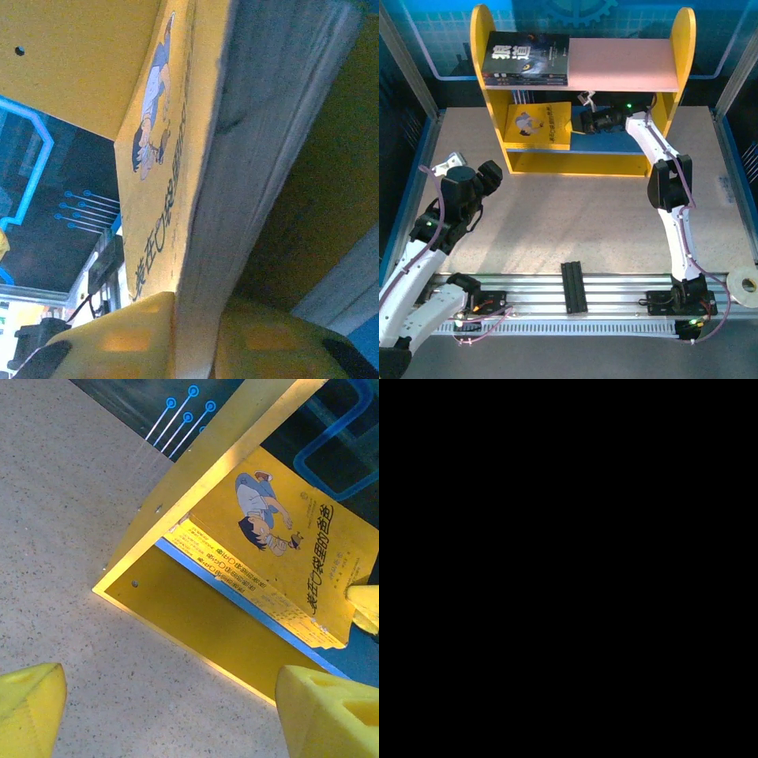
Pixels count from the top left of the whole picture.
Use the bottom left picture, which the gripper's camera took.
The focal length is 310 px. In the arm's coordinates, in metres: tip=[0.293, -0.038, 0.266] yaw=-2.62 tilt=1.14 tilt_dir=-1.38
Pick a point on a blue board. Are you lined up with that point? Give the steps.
Blue board: at (249, 606)
Spot straight below the gripper: (7, 730)
Gap right in the image ≈ 0.174 m
Gap up in the image ≈ 0.114 m
Image right, in the arm's axes = (cos(yaw), sin(yaw)) = (cos(-2.62), sin(-2.62)) = (-0.867, -0.498)
Image up, in the arm's axes = (-sin(yaw), cos(yaw)) = (0.498, -0.867)
Move = gap right * image right + gap up * image up = 0.174 * (-0.867, -0.498) + 0.114 * (0.498, -0.867) = (-0.094, -0.185) m
Goal = tip + move = (0.293, -0.038) + (-0.094, -0.185) = (0.199, -0.223) m
Length of the move = sqrt((-0.094)^2 + (-0.185)^2) = 0.208 m
Lined up (within 0.02 m)? 0.208 >= 0.02, so no
